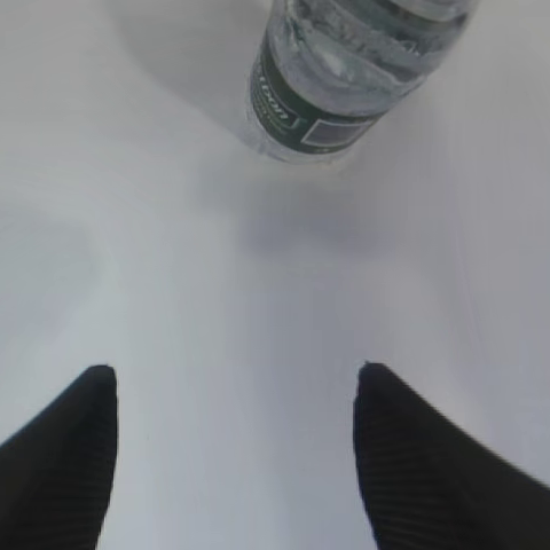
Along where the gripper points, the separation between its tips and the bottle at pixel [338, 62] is 7.7 centimeters.
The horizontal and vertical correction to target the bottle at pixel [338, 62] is 3.1 centimeters right and 6.6 centimeters up.
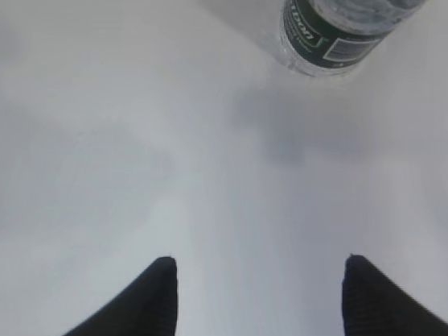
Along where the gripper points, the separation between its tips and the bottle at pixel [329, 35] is 9.6 centimeters.
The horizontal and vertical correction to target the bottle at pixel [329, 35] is 3.2 centimeters right and 6.9 centimeters up.
